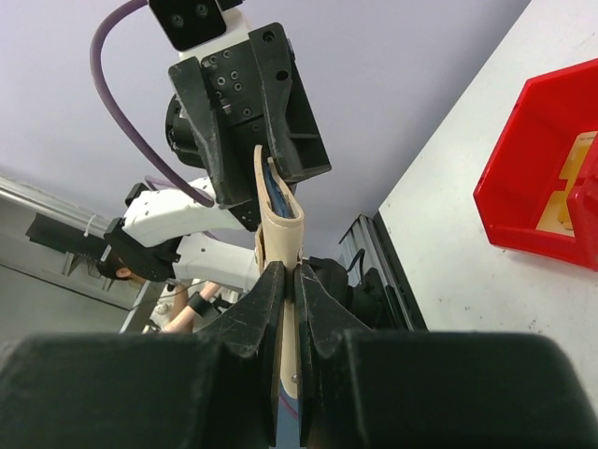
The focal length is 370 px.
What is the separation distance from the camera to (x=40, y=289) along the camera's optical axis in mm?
2738

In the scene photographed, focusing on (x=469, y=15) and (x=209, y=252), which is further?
(x=469, y=15)

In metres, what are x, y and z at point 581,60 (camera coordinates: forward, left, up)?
(0.444, -0.347, 0.199)

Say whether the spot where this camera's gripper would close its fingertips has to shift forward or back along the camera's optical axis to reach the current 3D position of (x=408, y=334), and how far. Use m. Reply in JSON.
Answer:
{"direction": "back", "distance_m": 0.116}

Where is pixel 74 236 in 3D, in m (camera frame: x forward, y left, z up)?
(0.863, 0.527, -0.031)

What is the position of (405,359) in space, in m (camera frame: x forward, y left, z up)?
(0.032, -0.009, -0.012)

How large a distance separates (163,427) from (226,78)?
24.3 cm

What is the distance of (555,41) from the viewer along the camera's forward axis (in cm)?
50.0

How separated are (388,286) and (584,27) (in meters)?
0.441

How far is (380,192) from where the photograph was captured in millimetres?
829

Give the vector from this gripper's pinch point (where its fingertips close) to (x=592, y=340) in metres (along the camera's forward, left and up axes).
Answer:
(0.154, -0.250, -0.079)

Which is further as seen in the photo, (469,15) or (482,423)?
(469,15)

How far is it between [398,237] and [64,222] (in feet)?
2.313

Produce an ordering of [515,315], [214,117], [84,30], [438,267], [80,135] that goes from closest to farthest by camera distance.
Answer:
[214,117], [515,315], [438,267], [84,30], [80,135]

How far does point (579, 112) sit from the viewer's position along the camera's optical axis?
0.381 metres

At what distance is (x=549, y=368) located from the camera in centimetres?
3.2

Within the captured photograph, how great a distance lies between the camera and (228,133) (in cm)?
22.4

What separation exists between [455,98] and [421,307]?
1.459 feet

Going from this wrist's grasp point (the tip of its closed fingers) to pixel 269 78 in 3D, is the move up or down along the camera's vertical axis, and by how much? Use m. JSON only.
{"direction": "up", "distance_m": 0.105}

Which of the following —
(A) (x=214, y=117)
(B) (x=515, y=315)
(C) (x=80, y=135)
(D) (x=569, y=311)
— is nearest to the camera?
(A) (x=214, y=117)

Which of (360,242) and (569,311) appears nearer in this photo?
(569,311)

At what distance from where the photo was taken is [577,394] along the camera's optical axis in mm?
30

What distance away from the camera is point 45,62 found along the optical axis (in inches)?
25.64

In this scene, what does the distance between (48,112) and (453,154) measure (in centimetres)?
75.0

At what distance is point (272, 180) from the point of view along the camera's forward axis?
159mm

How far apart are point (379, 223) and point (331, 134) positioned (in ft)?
0.687

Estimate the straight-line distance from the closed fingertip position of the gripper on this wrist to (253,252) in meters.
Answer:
0.419
